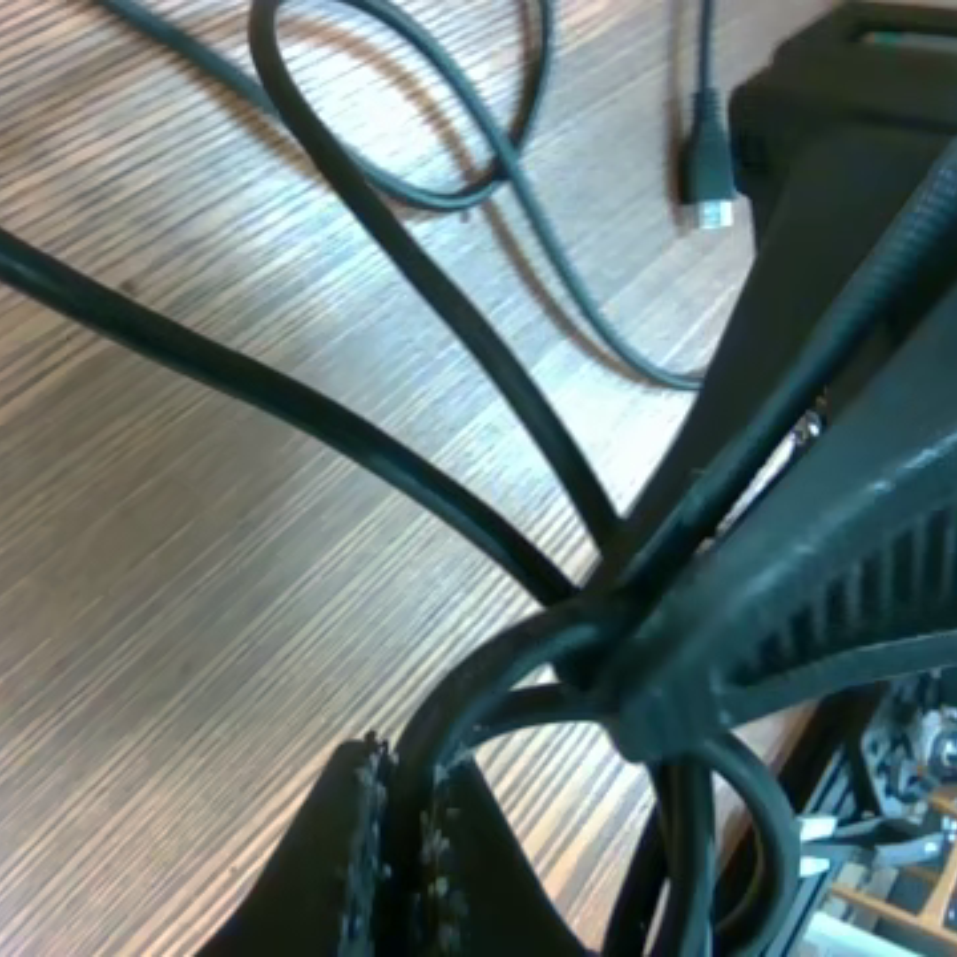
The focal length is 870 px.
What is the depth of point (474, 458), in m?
0.277
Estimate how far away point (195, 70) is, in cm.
20.8
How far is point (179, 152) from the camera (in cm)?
20.7
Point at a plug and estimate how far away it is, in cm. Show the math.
Pixel: (705, 155)
Opposite edges: (696, 92), (711, 230)
Size in the image = √((711 - 696)² + (230 - 92)²) = 139 px
Actual size ≈ 5.3 cm
Depth = focal length × actual size / size in the image = 870 × 5.3 / 139 = 33.2 cm
